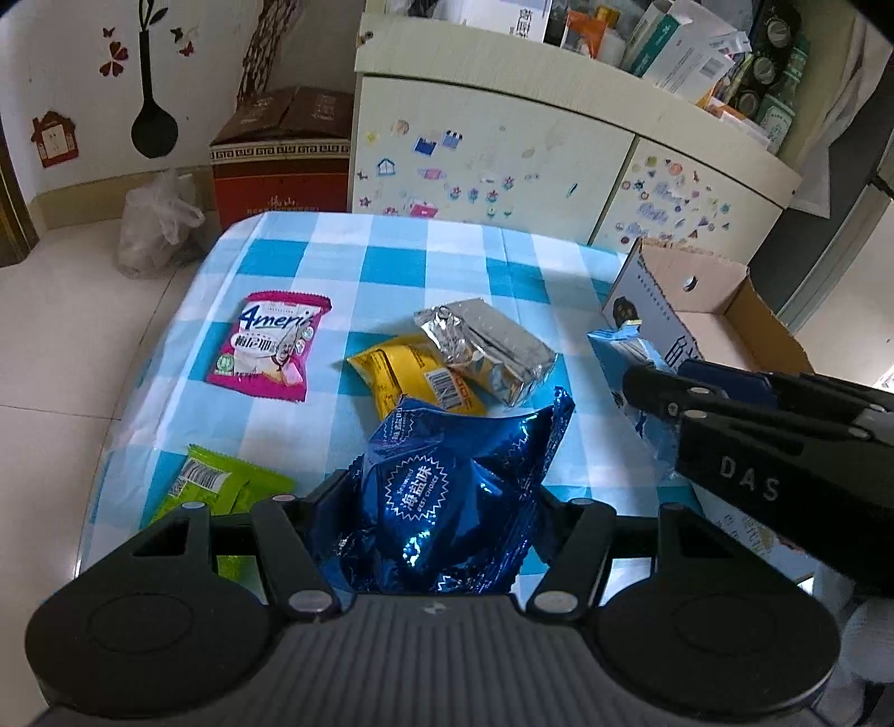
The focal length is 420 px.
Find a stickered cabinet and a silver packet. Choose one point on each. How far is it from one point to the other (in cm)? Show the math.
Stickered cabinet: at (503, 151), depth ~ 34.4 cm
Silver packet: at (486, 347), depth ~ 25.6 cm
Offset across the image ~ 19.7 cm
Depth offset = 34.4 - 25.6 = 8.8 cm
Distance = sqrt(offset across the image**2 + depth offset**2) = sqrt(19.7**2 + 8.8**2) = 21.6 cm
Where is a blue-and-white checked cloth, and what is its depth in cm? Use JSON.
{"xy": [425, 263], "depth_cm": 35.6}
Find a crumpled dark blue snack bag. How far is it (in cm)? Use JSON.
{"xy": [447, 481], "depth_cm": 12.1}
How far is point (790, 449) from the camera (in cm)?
8.1
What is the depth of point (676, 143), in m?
0.321
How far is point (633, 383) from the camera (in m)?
0.155
